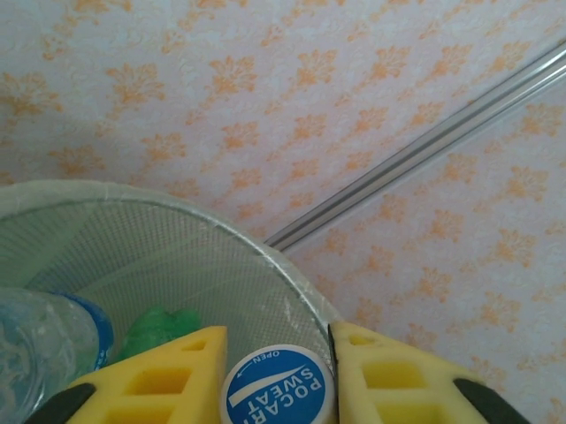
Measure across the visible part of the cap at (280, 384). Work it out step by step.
Physical size: about 2.4 cm
Edge pixels: (225, 384), (332, 384)
Size in pixels = 332 - 225 = 107 px
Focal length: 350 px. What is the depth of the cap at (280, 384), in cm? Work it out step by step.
Distance from the camera = focal length * physical size / size in pixels = 350 * 2.4 / 107 = 7.9 cm
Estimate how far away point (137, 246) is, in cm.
21.0
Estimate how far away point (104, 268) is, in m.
0.215
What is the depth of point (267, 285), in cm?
24.6
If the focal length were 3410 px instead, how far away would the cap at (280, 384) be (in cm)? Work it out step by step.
Distance from the camera = focal length * physical size / size in pixels = 3410 * 2.4 / 107 = 76.5 cm
